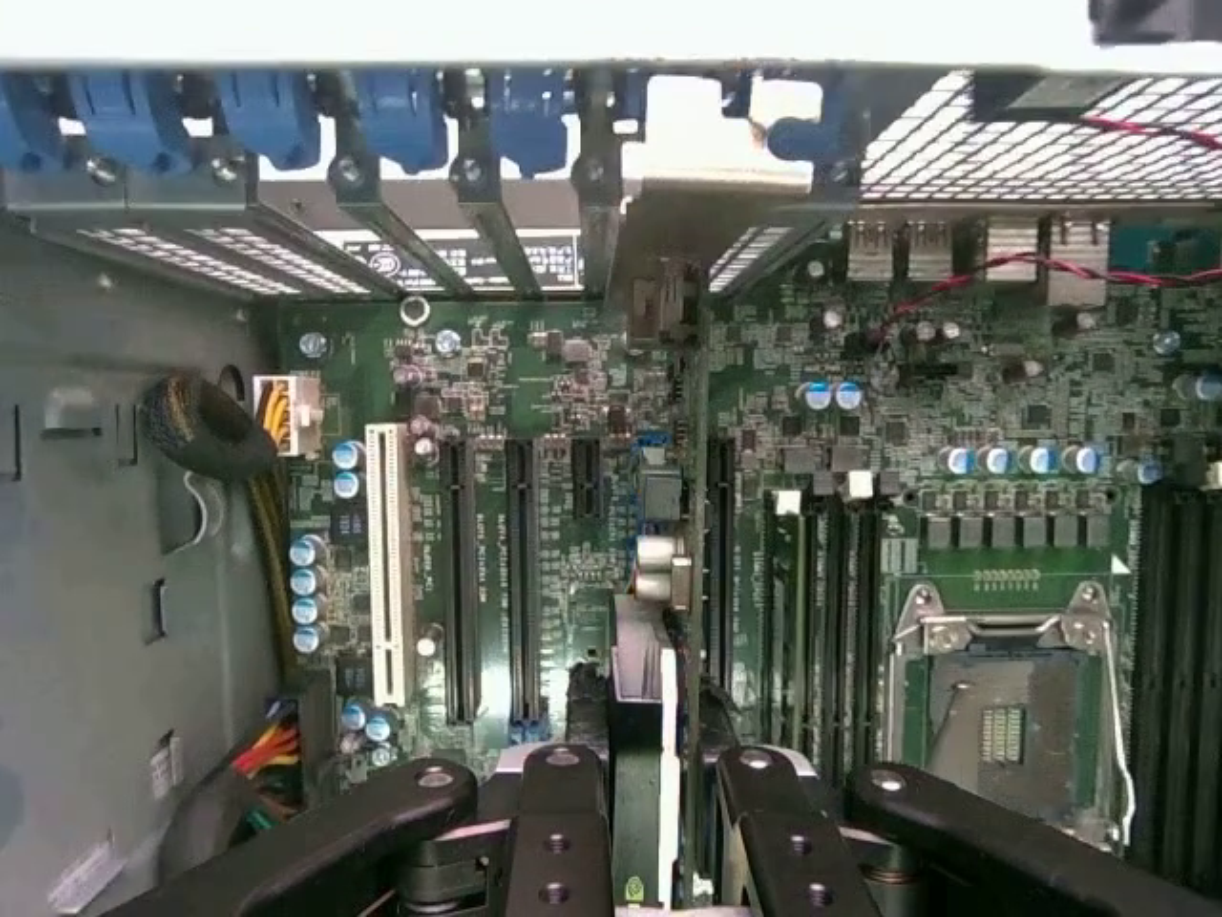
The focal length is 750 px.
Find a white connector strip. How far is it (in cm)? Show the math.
Position in the image: (392, 602)
Edges: (386, 424), (394, 703)
Size in the image = √((394 − 386)² + (703 − 424)²) = 279 px
Physical size ≈ 8.4 cm
Depth = focal length × physical size / size in the image = 750 × 8.4 / 279 = 22.6 cm
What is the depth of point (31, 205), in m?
0.12
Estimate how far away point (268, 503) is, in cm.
22.7
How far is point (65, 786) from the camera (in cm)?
14.9
